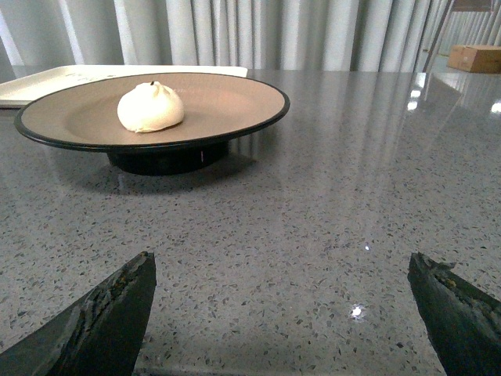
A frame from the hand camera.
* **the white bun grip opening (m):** 0.06
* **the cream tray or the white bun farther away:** cream tray
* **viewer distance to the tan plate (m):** 0.33
